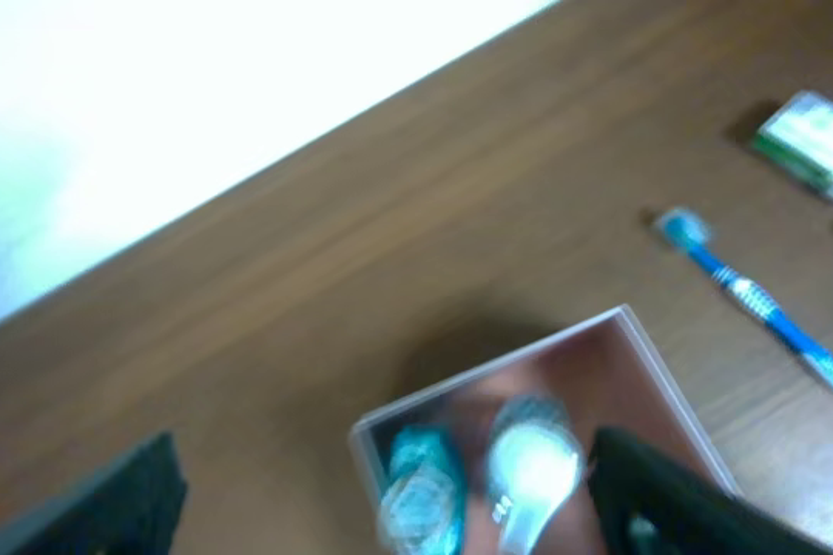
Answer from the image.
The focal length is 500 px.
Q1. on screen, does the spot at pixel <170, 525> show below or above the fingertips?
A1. Below.

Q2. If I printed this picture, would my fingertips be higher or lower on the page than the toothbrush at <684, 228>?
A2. Lower.

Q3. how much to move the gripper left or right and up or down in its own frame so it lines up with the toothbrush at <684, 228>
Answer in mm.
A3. 238 mm to the right, then 71 mm down.

